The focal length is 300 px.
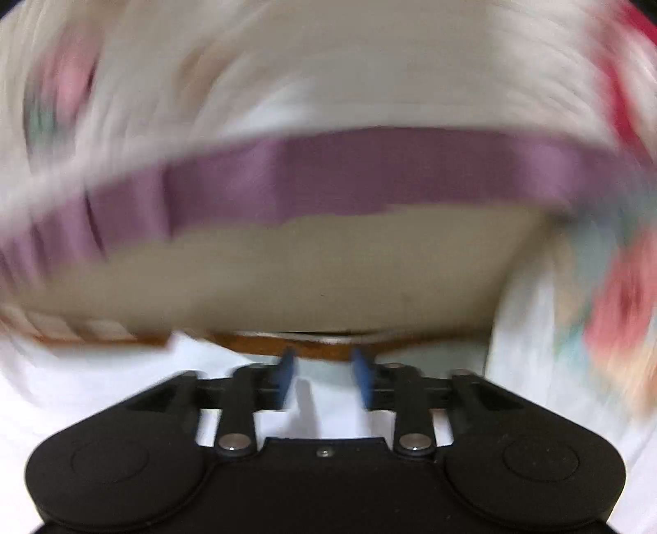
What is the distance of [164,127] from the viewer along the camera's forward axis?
0.12 metres

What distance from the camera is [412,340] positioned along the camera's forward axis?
9.86 inches

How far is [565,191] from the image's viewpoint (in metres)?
0.13

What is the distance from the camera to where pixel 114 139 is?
0.12m

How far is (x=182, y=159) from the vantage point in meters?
0.13

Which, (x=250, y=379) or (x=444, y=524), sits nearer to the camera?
(x=444, y=524)

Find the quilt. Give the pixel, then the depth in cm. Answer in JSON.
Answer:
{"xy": [329, 74], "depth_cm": 11.7}

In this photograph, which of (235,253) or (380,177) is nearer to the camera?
(380,177)

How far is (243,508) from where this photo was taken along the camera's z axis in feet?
0.13

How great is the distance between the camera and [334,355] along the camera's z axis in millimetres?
222

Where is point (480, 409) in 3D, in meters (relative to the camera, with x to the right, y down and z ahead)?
(0.040, 0.032, 0.066)

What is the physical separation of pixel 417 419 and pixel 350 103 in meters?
0.13

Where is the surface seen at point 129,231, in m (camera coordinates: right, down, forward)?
(-0.111, -0.030, 0.147)

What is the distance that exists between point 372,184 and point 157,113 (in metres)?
0.12

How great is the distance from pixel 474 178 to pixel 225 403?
0.15 metres

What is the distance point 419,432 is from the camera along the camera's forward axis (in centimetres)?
6.1

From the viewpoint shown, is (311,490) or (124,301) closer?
(311,490)

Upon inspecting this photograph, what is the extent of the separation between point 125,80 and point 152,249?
0.10 meters
